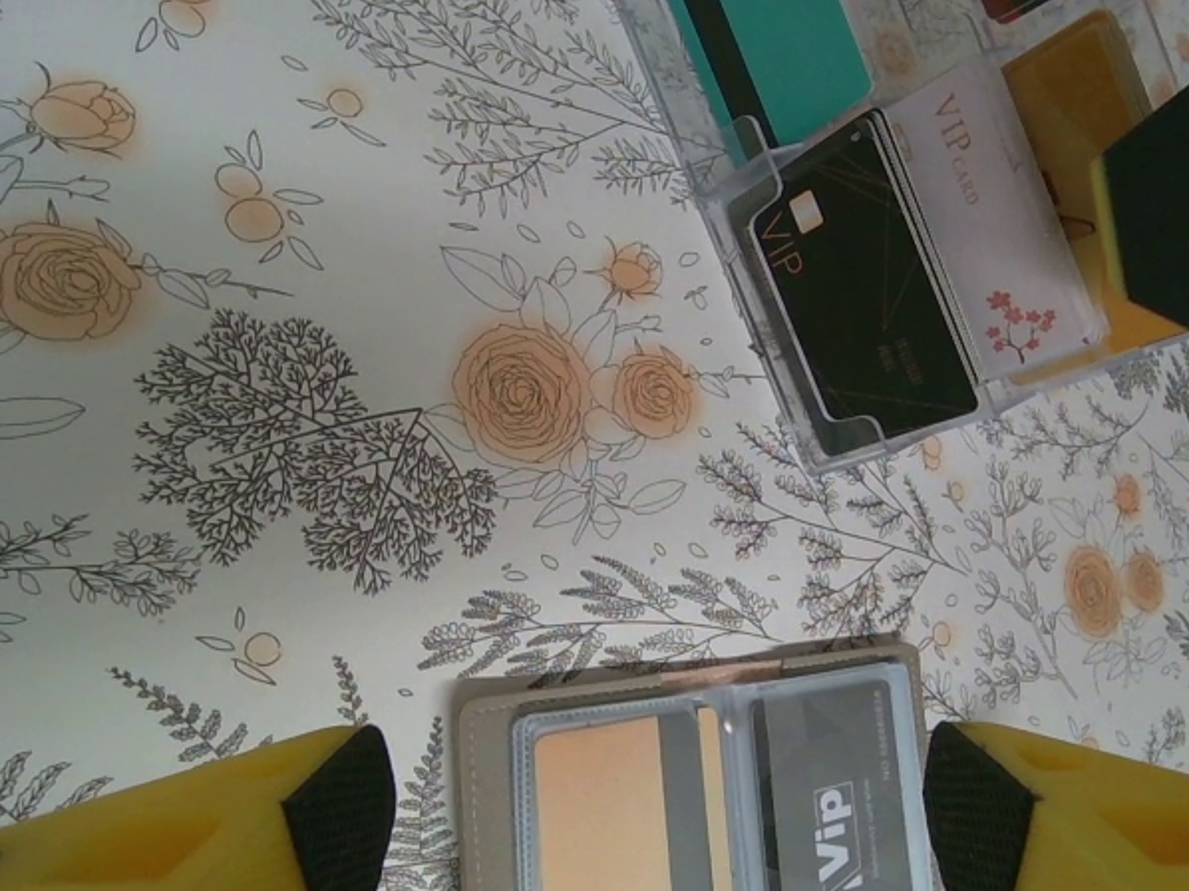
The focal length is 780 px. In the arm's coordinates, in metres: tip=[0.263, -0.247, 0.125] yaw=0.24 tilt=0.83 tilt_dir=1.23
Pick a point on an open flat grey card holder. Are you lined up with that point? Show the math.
Open flat grey card holder: pixel (484, 794)
Where the gripper would land if it went straight down: (421, 706)
Error right in the picture: about 0.016 m
Error up in the picture: about -0.020 m
Picture right, in the arm's axes = (cos(yaw), sin(yaw)) = (cos(0.24), sin(0.24)) = (0.971, 0.238)
Picture up, in the arm's axes = (-sin(yaw), cos(yaw)) = (-0.238, 0.971)
Move = error right * picture right + error up * picture up = 0.016 * (0.971, 0.238) + (-0.020) * (-0.238, 0.971) = (0.020, -0.016) m
Target = tip + move = (0.263, -0.247) + (0.020, -0.016) = (0.283, -0.263) m
Length of the move = sqrt(0.020^2 + (-0.016)^2) = 0.026 m
Lined up (within 0.02 m)? 0.026 >= 0.02, so no
